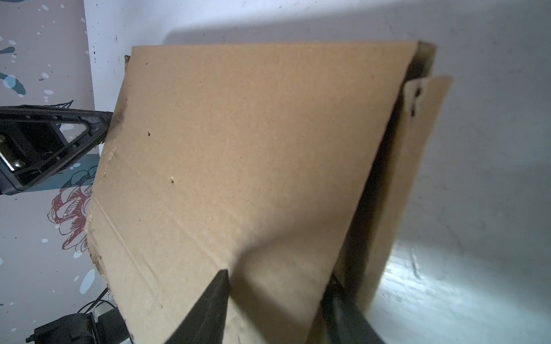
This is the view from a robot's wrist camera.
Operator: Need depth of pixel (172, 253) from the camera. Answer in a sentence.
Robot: Measured from the camera, pixel (172, 253) is 12.2 cm away.
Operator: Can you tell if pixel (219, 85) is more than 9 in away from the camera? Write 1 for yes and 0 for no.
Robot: 0
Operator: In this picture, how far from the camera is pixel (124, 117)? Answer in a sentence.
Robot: Seen from the camera, pixel (124, 117) lies at a depth of 20.2 cm.
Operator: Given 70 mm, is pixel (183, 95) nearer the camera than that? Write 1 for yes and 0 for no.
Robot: 0
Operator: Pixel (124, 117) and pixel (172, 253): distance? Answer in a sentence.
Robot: The straight-line distance between pixel (124, 117) and pixel (172, 253) is 15.8 cm.
